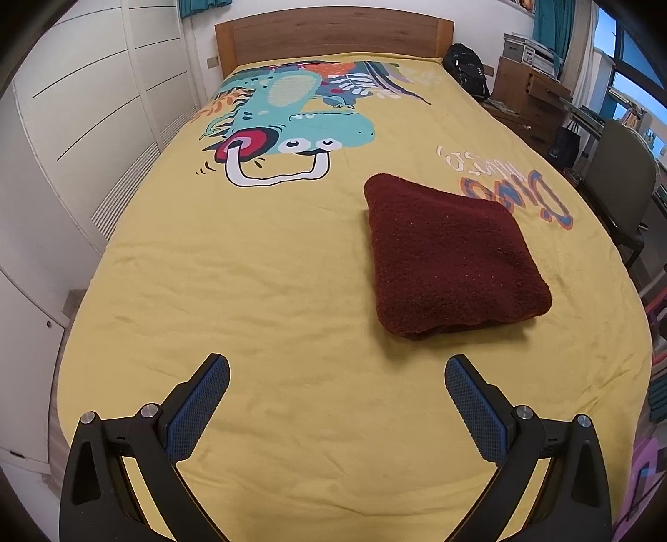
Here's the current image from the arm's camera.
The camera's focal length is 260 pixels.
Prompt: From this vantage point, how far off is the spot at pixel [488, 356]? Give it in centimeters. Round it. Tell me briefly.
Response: Roughly 30 centimetres from the viewpoint.

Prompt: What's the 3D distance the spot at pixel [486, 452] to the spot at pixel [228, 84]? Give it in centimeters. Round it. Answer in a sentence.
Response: It comes to 163 centimetres.

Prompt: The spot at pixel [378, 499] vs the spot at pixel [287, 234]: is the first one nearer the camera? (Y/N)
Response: Y

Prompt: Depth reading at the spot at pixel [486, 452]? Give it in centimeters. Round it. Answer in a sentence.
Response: The depth is 6 centimetres.

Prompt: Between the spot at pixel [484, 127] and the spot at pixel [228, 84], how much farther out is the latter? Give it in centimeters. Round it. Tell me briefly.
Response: Looks like 27 centimetres.

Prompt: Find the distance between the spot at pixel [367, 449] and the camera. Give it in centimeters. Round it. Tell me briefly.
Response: About 24 centimetres from the camera.

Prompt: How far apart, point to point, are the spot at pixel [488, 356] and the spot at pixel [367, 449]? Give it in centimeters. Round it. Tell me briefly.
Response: roughly 20 centimetres

